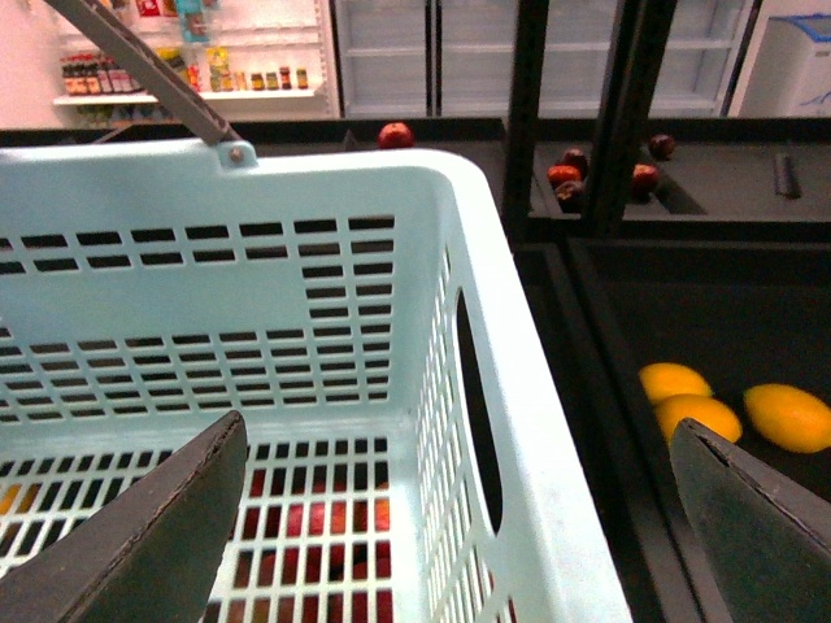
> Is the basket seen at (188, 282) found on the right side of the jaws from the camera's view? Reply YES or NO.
NO.
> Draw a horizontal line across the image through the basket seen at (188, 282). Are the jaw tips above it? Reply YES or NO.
NO.
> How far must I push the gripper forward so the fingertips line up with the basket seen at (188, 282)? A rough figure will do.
Close to 0.18 metres.
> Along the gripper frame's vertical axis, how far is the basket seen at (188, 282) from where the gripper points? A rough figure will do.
It's 0.06 metres down in the gripper's frame.
